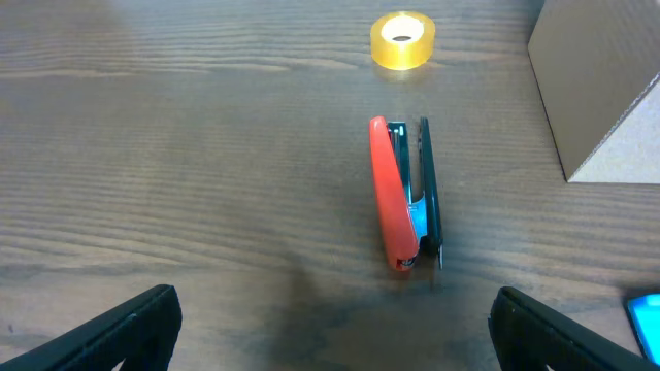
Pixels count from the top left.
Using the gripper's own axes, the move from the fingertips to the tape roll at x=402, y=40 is 5.8 cm to the right, 5.9 cm up and 23.1 cm forward.
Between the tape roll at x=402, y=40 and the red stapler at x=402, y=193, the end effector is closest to the red stapler.
